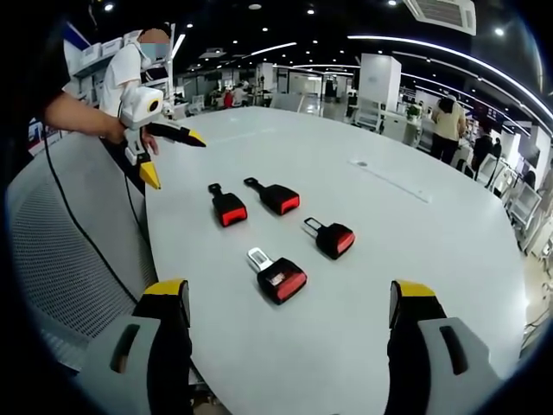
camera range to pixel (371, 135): 1032 mm.
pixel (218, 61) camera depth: 4984 mm.
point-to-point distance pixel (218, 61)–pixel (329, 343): 7749 mm.
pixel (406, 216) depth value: 369 mm.
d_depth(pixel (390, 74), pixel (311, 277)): 2945 mm.
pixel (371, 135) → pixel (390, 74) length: 4213 mm.
